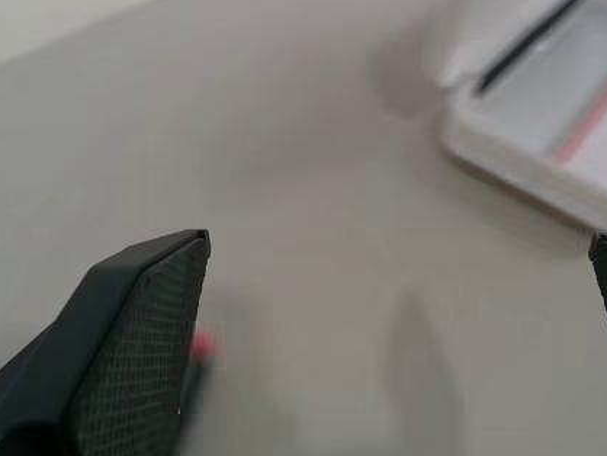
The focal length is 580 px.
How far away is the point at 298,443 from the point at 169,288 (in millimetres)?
96

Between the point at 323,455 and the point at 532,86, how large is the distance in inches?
7.41

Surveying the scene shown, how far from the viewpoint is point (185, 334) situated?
0.301 ft

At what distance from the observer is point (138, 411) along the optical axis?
7.2 cm

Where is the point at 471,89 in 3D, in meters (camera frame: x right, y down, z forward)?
(0.071, -0.059, 0.237)

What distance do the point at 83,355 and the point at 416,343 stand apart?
134 mm

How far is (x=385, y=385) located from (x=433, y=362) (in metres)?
0.017

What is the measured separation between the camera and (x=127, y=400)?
0.227 ft

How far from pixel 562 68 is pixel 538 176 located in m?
0.092

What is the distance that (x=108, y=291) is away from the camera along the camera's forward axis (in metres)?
0.072

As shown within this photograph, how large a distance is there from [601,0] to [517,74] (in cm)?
9.8

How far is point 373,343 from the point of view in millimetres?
183

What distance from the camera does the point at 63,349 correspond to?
0.065 metres

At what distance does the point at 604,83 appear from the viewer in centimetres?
25.7

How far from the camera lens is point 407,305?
0.624 feet

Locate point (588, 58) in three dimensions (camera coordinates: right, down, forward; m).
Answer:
(0.142, -0.085, 0.269)

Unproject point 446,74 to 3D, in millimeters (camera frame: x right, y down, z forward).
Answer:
(58, -62, 226)

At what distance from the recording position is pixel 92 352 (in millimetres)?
64
